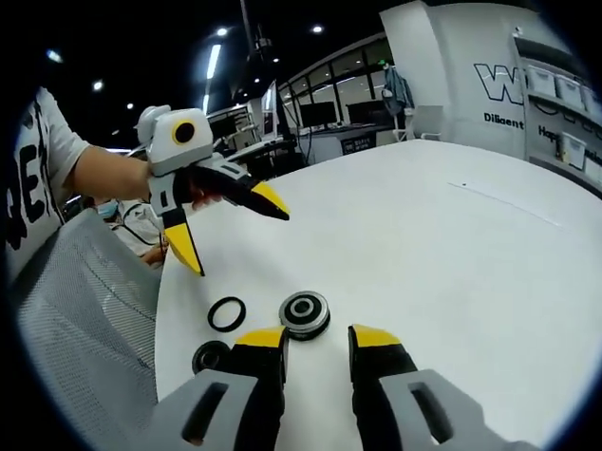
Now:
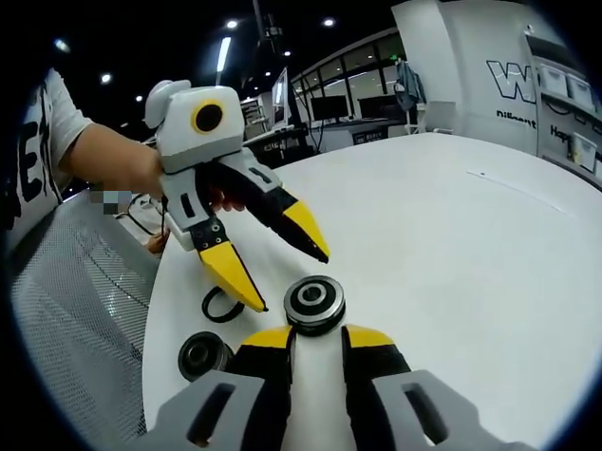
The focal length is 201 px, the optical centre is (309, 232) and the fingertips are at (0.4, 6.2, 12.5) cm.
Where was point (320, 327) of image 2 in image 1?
[309, 334]
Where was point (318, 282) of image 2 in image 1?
[307, 297]
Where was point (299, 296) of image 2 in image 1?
[292, 309]
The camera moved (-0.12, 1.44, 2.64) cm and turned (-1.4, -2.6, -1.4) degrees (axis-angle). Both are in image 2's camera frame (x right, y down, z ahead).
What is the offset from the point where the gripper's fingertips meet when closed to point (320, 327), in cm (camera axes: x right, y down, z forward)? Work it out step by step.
In image 1: (309, 334)
Lens distortion: small
With the camera's turn undone = (309, 334) rotated by (1.4, 2.6, 1.4) degrees = (316, 328)
Parallax in x = 316 - 320 = -4 px, too small to triangulate
Depth by eye ~ 11.9 cm
Right of the camera ~ 0.7 cm
Down from the camera ~ 6.1 cm
Offset = (right, down, depth) - fingertips = (0.7, 6.1, 11.9) - (0.4, 6.2, 12.5) = (0.3, -0.1, -0.6) cm
Between the fingers? yes
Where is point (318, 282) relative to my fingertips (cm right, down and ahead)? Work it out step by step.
In image 1: (307, 297)
Lens distortion: small
With the camera's turn undone = (307, 297) rotated by (1.4, 2.6, 1.4) degrees = (315, 292)
Parallax in y = 292 - 282 = 10 px
Pixels from centre = 292 - 232 = 60 px
Depth = (focal length * move down - pixels from centre * move ahead) / parallax = (201 * 1.44 - 60 * 2.64) / 10 = (289.44 - 158.4) / 10 = 131.04 / 10 = 13.1 cm
Right of the camera = (x - centre x) * depth / focal length = (318 - 309) * 13.1 / 201 = 0.6 cm
Down from the camera = (y - centre y) * depth / focal length = (282 - 232) * 13.1 / 201 = 3.3 cm
Offset = (right, down, depth) - fingertips = (0.6, 3.3, 13.1) - (0.4, 6.2, 12.5) = (0.2, -2.9, 0.6) cm
Between the fingers? no
